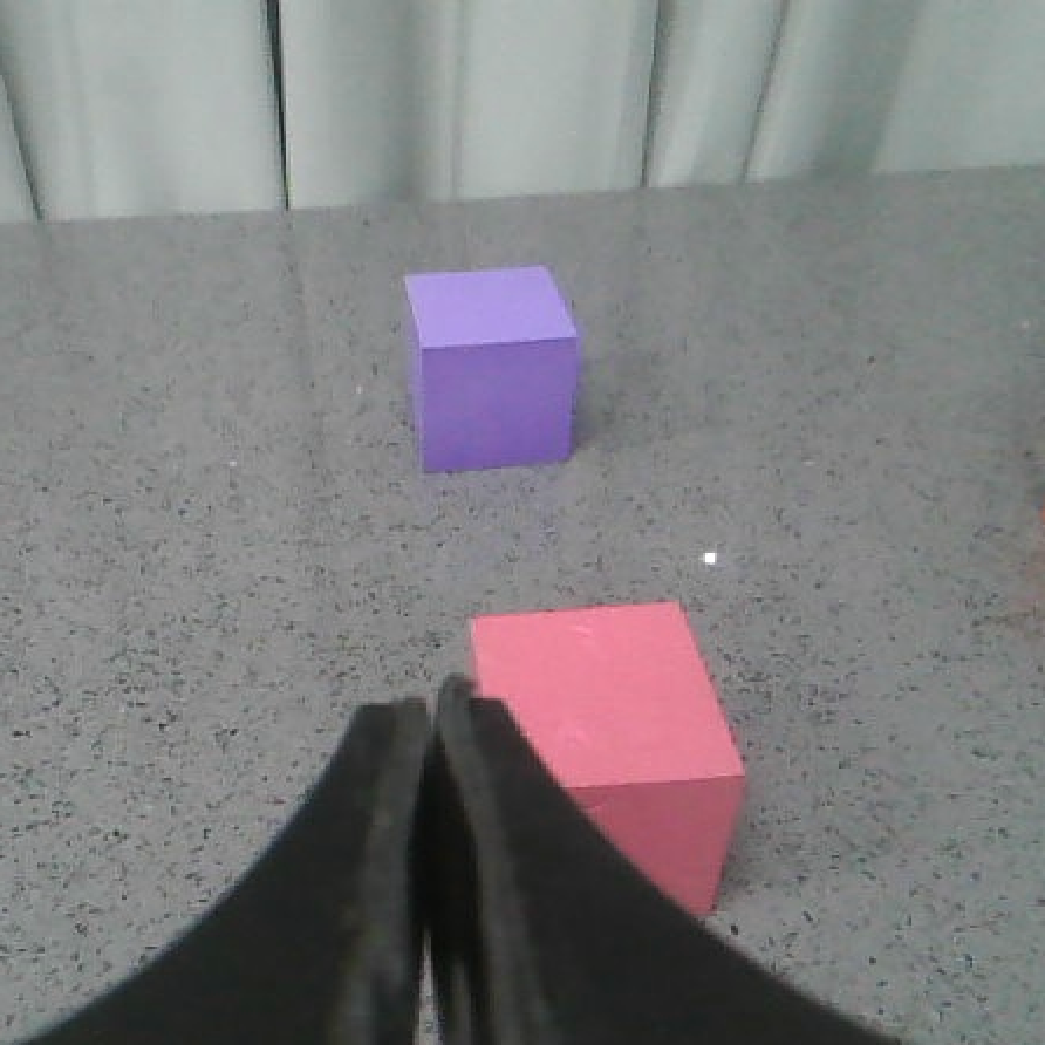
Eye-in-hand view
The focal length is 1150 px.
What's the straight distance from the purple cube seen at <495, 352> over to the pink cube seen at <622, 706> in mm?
183 millimeters
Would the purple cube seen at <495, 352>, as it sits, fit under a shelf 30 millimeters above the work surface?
no
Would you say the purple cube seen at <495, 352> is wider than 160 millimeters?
no
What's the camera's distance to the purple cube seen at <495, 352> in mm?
438 millimeters
